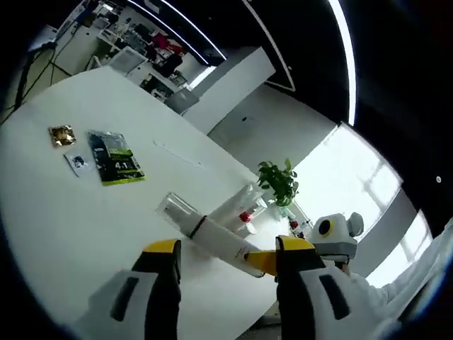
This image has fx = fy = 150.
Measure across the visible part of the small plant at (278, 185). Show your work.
Actual size ≈ 33.2 cm
Edge pixels: (275, 164), (281, 207)
Size in the image = √((281 - 275)² + (207 - 164)²) = 43 px
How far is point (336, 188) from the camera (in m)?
2.023
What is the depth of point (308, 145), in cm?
250.7
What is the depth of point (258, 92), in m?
3.704
